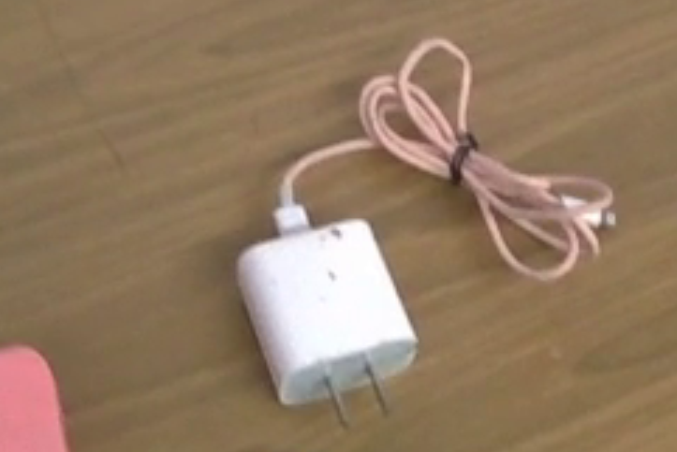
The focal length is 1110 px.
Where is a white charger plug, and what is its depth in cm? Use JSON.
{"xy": [327, 315], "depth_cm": 31.6}
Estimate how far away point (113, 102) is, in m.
0.38
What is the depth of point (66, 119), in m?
0.37
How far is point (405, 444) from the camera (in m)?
0.33
